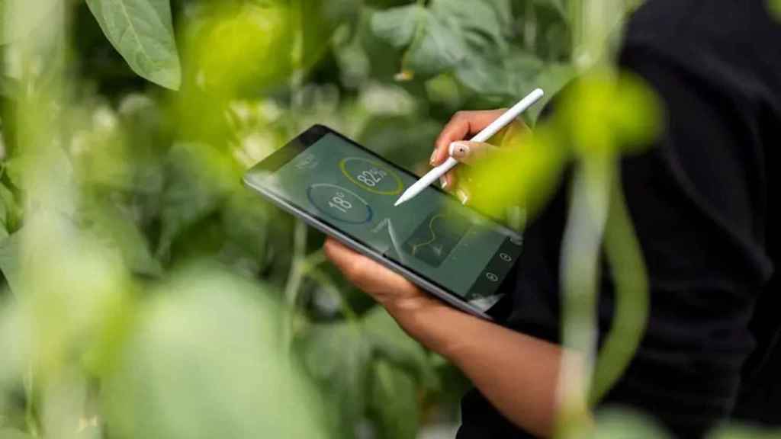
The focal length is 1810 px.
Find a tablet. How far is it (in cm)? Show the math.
Position in the image: (387, 228)
Edges: (271, 155), (511, 282)
Apparent span = √((511 − 271)² + (282 − 155)²) = 272 px
Actual span ≈ 23.8 cm
Depth = focal length × actual span / apparent span = 1810 × 23.8 / 272 = 158.4 cm
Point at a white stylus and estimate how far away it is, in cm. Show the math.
Position in the image: (480, 136)
Edges: (395, 204), (544, 91)
Apparent span = √((544 − 395)² + (204 − 91)²) = 187 px
Actual span ≈ 16.0 cm
Depth = focal length × actual span / apparent span = 1810 × 16.0 / 187 = 154.9 cm
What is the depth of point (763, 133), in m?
1.333
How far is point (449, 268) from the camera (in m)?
1.589
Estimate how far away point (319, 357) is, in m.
1.858
